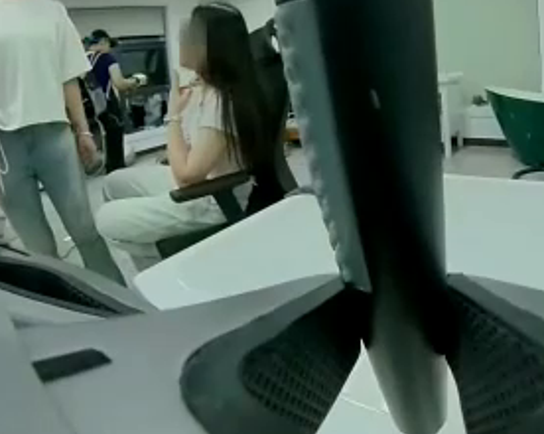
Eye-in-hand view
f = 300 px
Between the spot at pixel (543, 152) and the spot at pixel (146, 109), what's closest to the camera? spot at pixel (543, 152)
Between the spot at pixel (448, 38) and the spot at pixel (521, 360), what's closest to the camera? spot at pixel (521, 360)
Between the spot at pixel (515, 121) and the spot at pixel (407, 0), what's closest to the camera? spot at pixel (407, 0)
